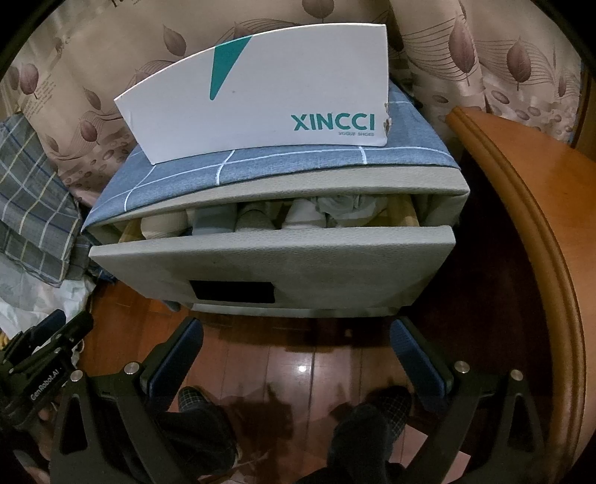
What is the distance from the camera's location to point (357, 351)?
20.31 inches

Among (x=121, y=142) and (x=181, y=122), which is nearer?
(x=181, y=122)

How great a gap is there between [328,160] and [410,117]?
141 millimetres

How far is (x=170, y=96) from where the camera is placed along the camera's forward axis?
0.461 ft

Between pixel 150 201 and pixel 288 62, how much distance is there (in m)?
0.200

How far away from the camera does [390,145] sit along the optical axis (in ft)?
0.624

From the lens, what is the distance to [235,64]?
12.2 centimetres

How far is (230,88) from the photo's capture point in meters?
0.140

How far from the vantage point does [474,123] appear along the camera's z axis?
0.517 feet

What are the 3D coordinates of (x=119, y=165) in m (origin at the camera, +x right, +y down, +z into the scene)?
(-0.597, -0.298, 0.559)

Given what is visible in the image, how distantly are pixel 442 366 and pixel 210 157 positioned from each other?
10.04 inches

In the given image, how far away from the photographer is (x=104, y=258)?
0.254m

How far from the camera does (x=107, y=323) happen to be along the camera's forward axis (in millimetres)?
656

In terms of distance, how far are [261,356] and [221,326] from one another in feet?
0.488

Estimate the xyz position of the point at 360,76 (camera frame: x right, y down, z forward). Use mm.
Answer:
(49, -137, 133)

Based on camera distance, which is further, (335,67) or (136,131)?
(136,131)

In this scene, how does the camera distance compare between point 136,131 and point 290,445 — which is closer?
point 136,131
